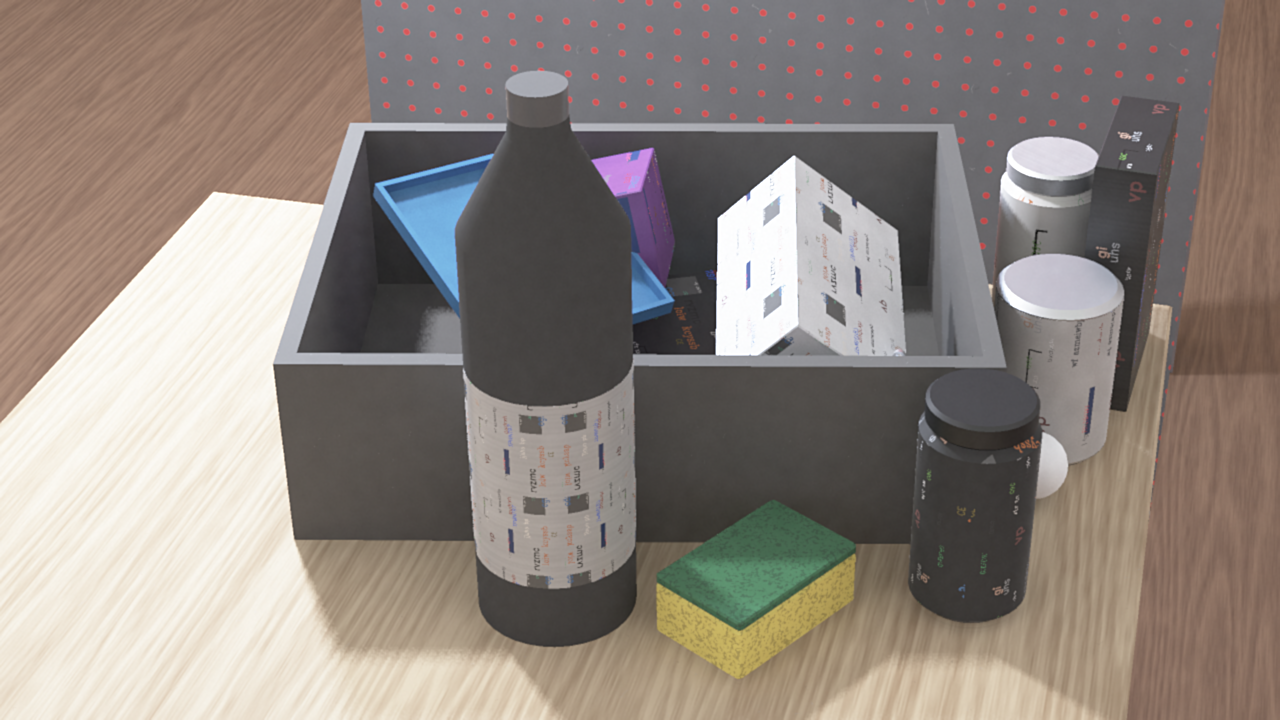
What is the distance between the camera and the spot at pixel (690, 114), in cm? Leave out the unit. 186
camera to the box at (1132, 221) distance pls
[cm] Leave out the unit. 128
What depth does the camera see the sponge at (755, 588) at, in cm? Leave out the unit. 114
From this vantage point, how far off is the jar at (975, 495), in cm? Leave out the unit. 112
